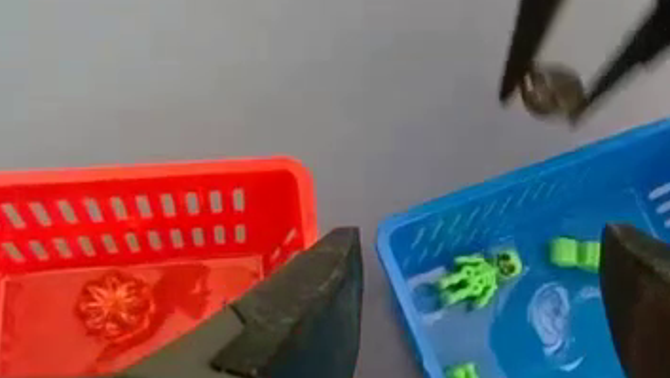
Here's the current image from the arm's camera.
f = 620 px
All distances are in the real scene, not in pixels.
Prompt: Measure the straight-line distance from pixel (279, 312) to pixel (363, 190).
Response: About 177 millimetres, straight-line.

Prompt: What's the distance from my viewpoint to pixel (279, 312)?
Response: Its depth is about 75 millimetres.

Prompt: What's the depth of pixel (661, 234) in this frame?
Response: It's roughly 257 millimetres from the lens.

